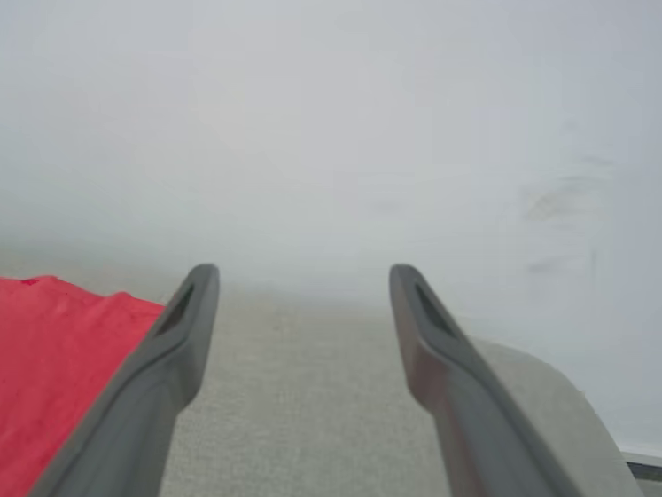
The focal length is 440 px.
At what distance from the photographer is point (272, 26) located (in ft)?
1.48

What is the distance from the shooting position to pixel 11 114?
51.5 cm

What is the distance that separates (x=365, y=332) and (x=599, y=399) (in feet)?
1.53

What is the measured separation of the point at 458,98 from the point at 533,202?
15.5cm

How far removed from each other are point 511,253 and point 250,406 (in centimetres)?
38.8

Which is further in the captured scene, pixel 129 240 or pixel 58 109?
pixel 129 240

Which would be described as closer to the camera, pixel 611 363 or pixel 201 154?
pixel 201 154

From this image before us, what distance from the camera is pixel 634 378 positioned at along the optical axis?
2.117 ft

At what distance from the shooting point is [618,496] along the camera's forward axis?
0.33 m

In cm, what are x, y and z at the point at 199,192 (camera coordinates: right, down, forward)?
(-16.9, -7.3, 54.7)

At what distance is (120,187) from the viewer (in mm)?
553

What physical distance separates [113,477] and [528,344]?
65.3cm

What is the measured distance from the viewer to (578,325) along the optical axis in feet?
1.98

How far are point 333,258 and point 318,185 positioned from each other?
0.10 metres

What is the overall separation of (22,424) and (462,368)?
0.32m

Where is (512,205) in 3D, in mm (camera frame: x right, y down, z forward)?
(215, -51, 527)

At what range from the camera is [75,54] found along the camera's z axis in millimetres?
476

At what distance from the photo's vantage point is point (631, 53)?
44.3 cm

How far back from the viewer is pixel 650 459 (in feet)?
2.38

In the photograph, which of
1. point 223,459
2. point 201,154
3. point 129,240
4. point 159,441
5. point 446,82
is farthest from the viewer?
point 129,240

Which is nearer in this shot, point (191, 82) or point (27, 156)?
point (191, 82)

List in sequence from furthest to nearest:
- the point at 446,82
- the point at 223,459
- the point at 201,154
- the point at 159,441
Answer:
the point at 201,154
the point at 446,82
the point at 223,459
the point at 159,441

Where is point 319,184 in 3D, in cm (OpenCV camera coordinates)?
(-1.4, -7.9, 53.1)
